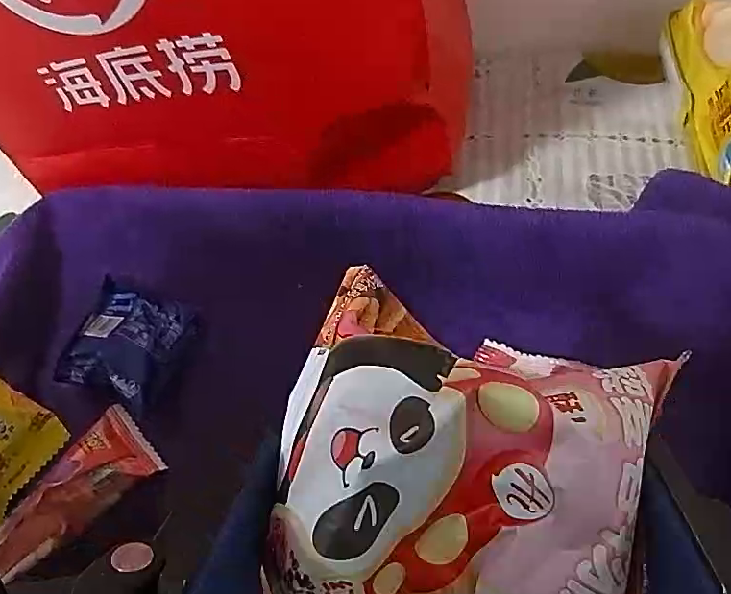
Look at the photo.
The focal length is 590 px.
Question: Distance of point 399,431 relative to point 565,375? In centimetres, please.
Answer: About 3.1 cm

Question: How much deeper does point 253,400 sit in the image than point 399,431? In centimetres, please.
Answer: About 12.3 cm

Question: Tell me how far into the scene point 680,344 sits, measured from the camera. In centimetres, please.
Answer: About 17.3 cm

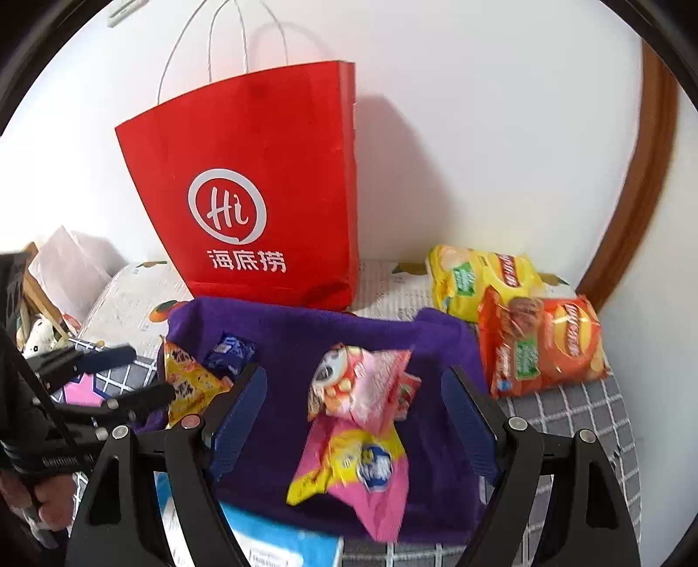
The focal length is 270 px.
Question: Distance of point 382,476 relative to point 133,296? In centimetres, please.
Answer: About 47.1 cm

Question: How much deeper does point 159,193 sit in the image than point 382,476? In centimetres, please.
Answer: About 4.5 cm

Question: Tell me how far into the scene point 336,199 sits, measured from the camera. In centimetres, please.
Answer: About 21.0 cm

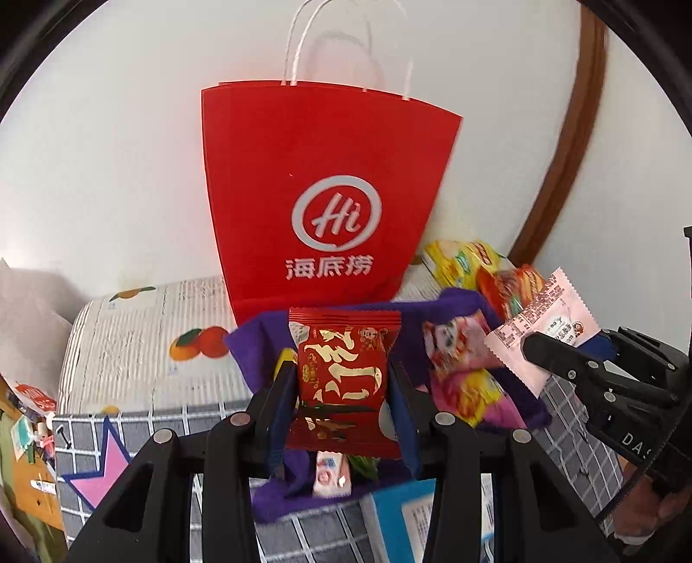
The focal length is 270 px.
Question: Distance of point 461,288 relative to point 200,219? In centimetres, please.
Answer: About 38.7 cm

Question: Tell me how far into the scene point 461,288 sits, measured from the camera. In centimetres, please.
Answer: About 37.4 cm

